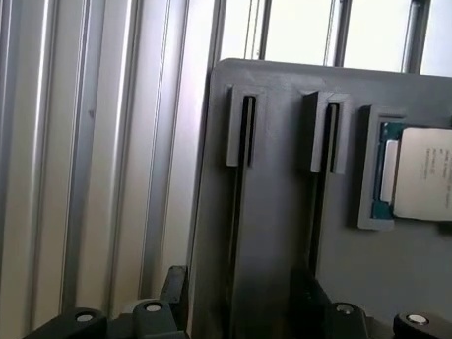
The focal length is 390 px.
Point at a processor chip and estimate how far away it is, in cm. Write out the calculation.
Location: (437, 166)
Edges: (431, 219), (442, 129)
Apparent size = sqrt((442 - 431)^2 + (219 - 129)^2) = 91 px
Real size ≈ 4.2 cm
Distance from the camera = focal length * real size / apparent size = 390 * 4.2 / 91 = 18.0 cm
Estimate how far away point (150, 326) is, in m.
0.093
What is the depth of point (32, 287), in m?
0.200
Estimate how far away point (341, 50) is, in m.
0.194
